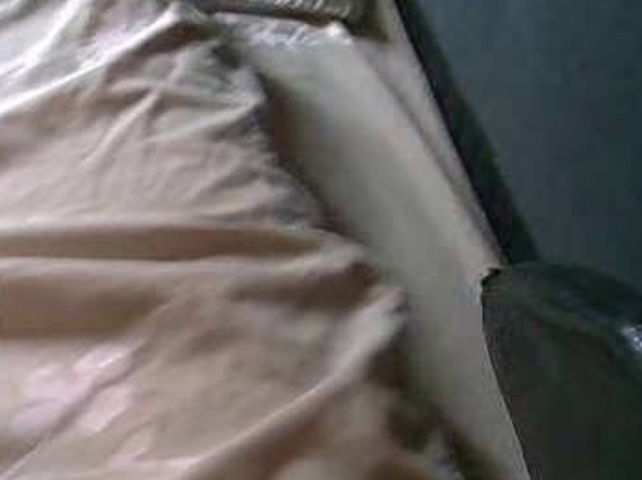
Question: Is pixel (23,393) more remote from the camera than pixel (401,249)? True or false?
Answer: False.

Question: How far away from the viewer does pixel (624,186) sit?
Answer: Approximately 0.368 m.

Question: Depth to pixel (516,4), please.
Answer: Approximately 0.473 m.

